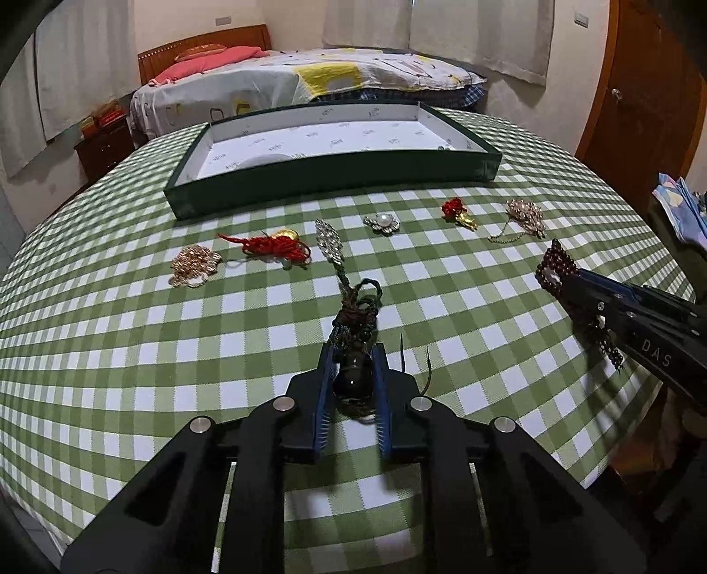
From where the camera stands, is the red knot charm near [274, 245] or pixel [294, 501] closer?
Pixel [294, 501], it seems.
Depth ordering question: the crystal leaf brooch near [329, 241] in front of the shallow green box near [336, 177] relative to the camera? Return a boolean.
true
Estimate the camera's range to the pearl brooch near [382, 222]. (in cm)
About 19.5 centimetres.
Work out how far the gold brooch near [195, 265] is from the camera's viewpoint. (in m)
Maybe 0.167 metres.
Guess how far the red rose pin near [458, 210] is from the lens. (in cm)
Looks like 20.7 centimetres.
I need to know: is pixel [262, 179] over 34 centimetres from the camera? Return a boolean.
false
